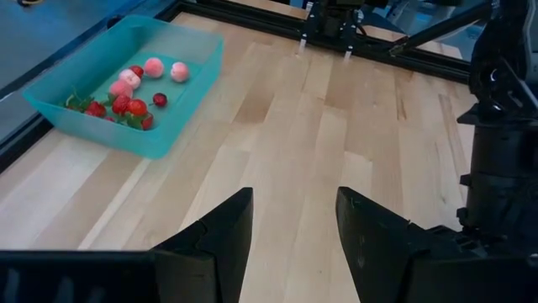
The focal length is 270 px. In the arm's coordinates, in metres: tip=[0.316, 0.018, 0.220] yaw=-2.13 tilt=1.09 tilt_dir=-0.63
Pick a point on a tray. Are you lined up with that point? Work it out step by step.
Tray: pixel (181, 108)
Where the gripper would land, going straight down: below the picture
Gap right in the picture ≈ -0.119 m
Gap up in the picture ≈ 0.251 m
Picture right, in the arm's axes = (cos(yaw), sin(yaw)) = (cos(-2.13), sin(-2.13)) = (-0.531, -0.848)
Picture up, in the arm's axes = (-sin(yaw), cos(yaw)) = (0.848, -0.531)
Move = gap right * picture right + gap up * picture up = -0.119 * (-0.531, -0.848) + 0.251 * (0.848, -0.531) = (0.276, -0.032) m
New position = tip + move = (0.316, 0.018) + (0.276, -0.032) = (0.592, -0.014) m
Length of the move = sqrt(0.276^2 + (-0.032)^2) = 0.278 m
Lined up (within 0.02 m)? 0.278 >= 0.02, so no
